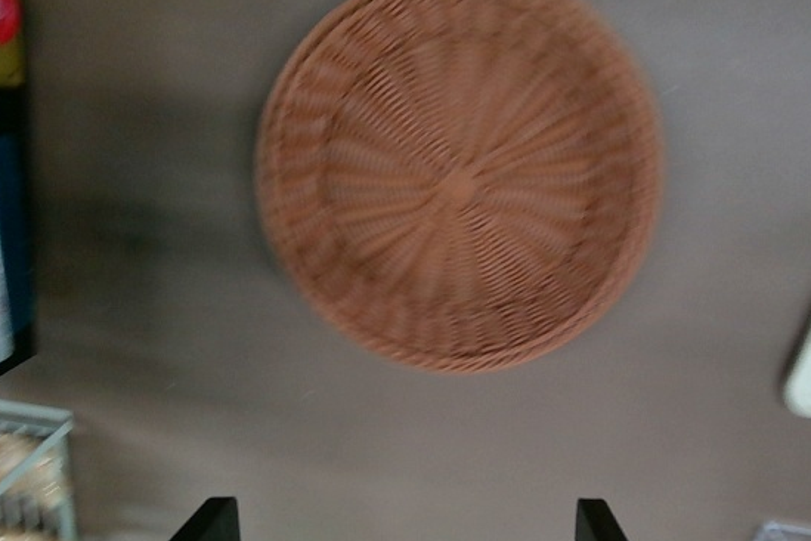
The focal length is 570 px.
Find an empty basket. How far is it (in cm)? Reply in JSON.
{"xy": [458, 169], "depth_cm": 45.4}
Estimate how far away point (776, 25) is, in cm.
42.1
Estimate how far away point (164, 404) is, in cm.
56.5
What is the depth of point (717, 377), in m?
0.54
